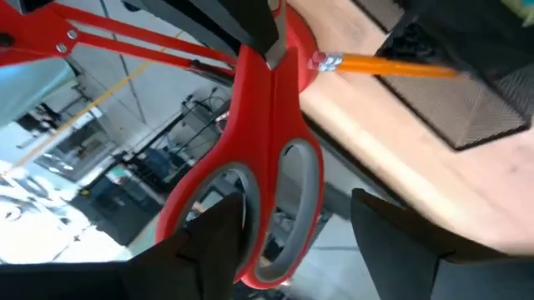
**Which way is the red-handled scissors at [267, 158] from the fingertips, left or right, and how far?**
left: 0.4 in

